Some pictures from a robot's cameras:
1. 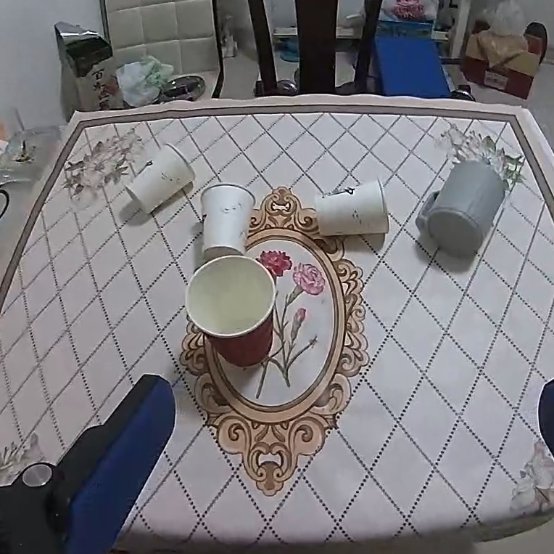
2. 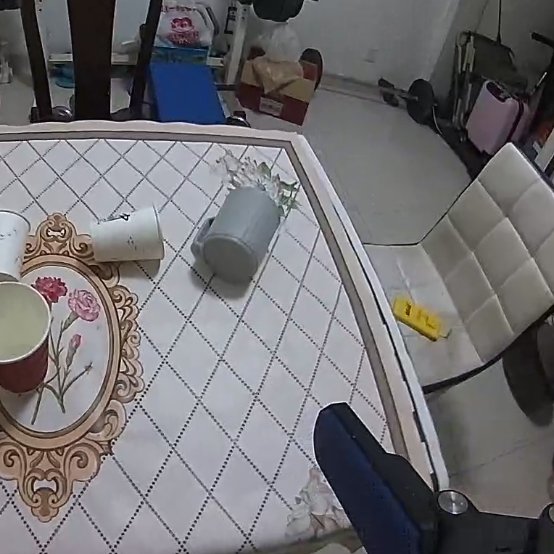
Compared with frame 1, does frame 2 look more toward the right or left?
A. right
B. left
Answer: A
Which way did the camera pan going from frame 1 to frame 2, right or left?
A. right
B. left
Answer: A
